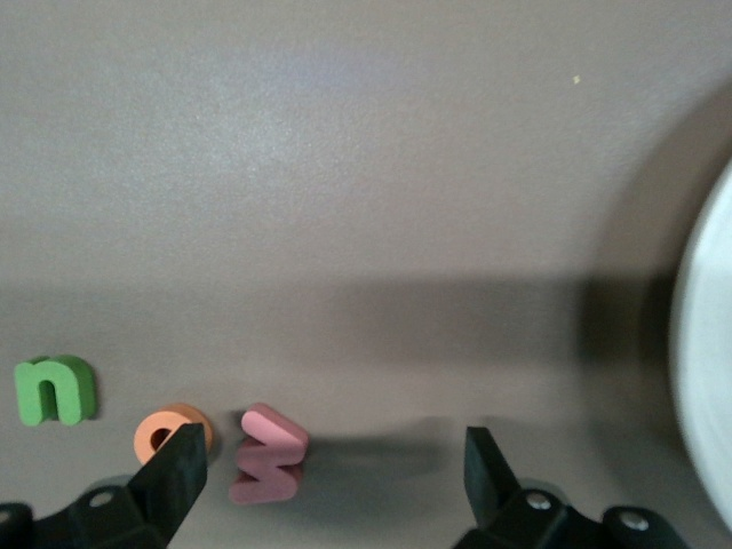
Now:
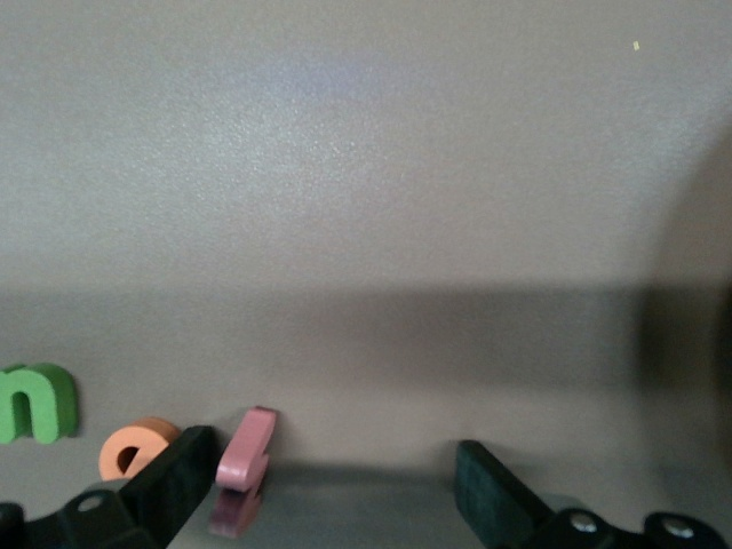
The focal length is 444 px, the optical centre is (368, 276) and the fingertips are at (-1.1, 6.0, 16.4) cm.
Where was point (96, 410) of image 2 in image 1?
[113, 395]
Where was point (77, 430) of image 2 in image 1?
[97, 413]
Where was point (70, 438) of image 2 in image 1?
[91, 420]
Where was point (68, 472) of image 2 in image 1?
[90, 451]
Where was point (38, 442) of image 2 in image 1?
[63, 423]
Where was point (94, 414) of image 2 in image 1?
[111, 399]
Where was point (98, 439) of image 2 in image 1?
[116, 421]
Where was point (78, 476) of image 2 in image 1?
[99, 454]
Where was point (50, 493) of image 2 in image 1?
[75, 469]
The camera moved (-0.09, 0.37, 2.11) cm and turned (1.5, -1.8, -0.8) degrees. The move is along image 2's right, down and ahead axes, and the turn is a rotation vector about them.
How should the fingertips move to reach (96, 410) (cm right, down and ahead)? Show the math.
Match in image 1: (113, 395)
Lens distortion: small
Without the rotation = (113, 395) rotated by (-1.5, 1.8, 0.8) degrees = (128, 402)
Parallax in x = 128 − 96 = 32 px
Pixels from centre = 128 − 368 = -240 px
Depth = (focal length × move right − pixels from centre × move ahead) / parallax = (444 × (-0.09) − (-240) × 2.11) / 32 = (-39.96 − (-506.4)) / 32 = 466.44 / 32 = 14.6 cm
Right of the camera ≈ -9.1 cm
Down from the camera ≈ 4.5 cm
From the fingertips = (right, down, depth) − fingertips = (-9.1, 4.5, 14.6) − (-1.1, 6.0, 16.4) = (-8.0, -1.5, -1.8) cm
Is that point where the fingertips would close? no
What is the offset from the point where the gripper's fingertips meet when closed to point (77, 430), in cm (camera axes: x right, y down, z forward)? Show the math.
Match in image 1: (97, 413)
Lens distortion: small
Without the rotation = (97, 413) rotated by (-1.5, 1.8, 0.8) degrees = (112, 419)
Parallax in x = 112 − 77 = 35 px
Pixels from centre = 112 − 368 = -256 px
Depth = (focal length × move right − pixels from centre × move ahead) / parallax = (444 × (-0.09) − (-256) × 2.11) / 35 = (-39.96 − (-540.16)) / 35 = 500.2 / 35 = 14.3 cm
Right of the camera = (x − centre x) × depth / focal length = (77 − 368) × 14.3 / 444 = -9.4 cm
Down from the camera = (y − centre y) × depth / focal length = (430 − 276) × 14.3 / 444 = 5.0 cm
From the fingertips = (right, down, depth) − fingertips = (-9.4, 5.0, 14.3) − (-1.1, 6.0, 16.4) = (-8.3, -1.0, -2.1) cm
Is that point where the fingertips would close? no
